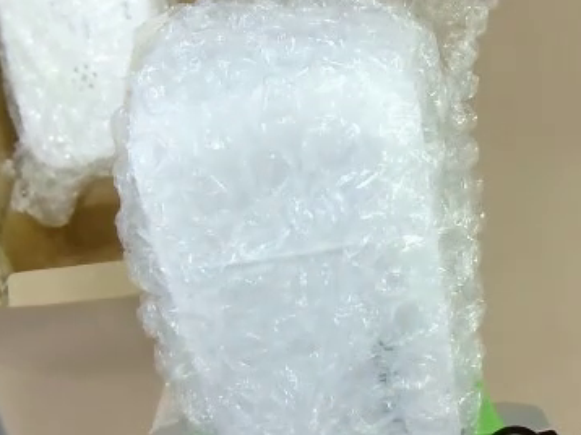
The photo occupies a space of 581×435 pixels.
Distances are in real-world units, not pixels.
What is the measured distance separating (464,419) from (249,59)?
0.07m

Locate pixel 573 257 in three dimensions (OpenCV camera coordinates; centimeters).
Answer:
(16.1, 2.3, 30.9)

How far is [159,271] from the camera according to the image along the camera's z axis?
9.7 cm

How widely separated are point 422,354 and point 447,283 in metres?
0.01

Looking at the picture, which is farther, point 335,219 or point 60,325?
point 60,325

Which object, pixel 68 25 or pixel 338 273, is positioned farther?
pixel 68 25

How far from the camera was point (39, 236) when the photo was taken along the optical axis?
0.854 ft

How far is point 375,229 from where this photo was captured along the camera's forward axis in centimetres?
9.4

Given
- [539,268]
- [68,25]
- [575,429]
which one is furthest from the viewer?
[575,429]

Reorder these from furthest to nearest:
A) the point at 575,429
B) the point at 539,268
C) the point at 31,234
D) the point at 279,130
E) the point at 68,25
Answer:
the point at 575,429, the point at 539,268, the point at 31,234, the point at 68,25, the point at 279,130

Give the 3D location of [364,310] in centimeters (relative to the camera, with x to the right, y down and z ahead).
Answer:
(1.2, 1.6, 9.7)

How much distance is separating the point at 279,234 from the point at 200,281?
1.6 cm

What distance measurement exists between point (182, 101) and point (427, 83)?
40 millimetres

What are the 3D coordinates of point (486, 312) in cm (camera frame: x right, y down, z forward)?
(11.0, 5.4, 31.8)

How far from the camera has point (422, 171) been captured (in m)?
0.09

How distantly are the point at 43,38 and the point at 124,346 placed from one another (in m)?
0.18

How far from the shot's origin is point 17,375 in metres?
0.34

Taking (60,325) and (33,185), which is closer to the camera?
(33,185)

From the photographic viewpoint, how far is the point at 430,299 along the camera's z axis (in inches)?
3.80

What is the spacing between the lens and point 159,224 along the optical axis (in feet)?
0.31

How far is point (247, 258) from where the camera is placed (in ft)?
0.31

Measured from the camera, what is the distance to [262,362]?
0.325 feet
